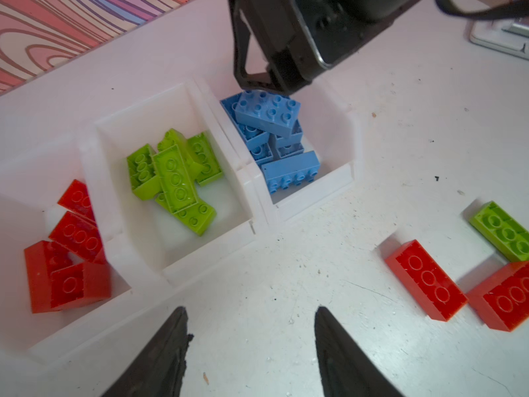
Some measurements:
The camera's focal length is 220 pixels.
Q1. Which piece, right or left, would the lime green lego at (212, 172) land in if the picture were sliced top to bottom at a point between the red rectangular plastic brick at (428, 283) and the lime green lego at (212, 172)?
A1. Left.

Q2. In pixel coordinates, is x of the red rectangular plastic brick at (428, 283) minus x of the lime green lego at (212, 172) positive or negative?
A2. Positive.

